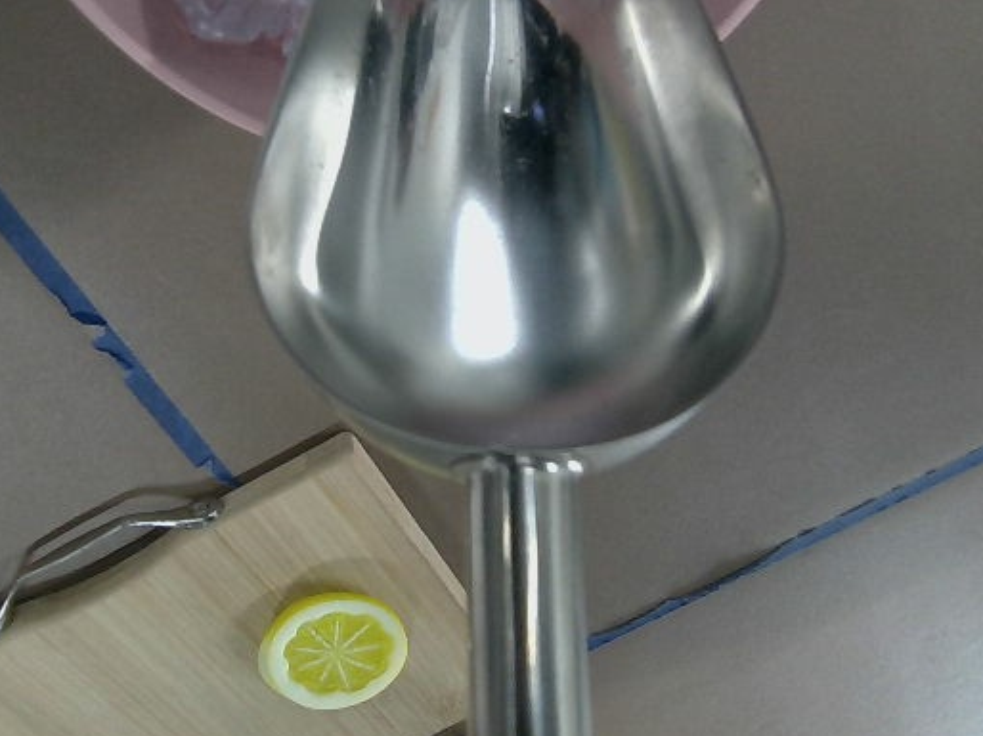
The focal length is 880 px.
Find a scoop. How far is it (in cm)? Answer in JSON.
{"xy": [515, 215], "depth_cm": 12.0}
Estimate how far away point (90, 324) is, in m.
0.327
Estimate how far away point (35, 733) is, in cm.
39.7
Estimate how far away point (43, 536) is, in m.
0.369
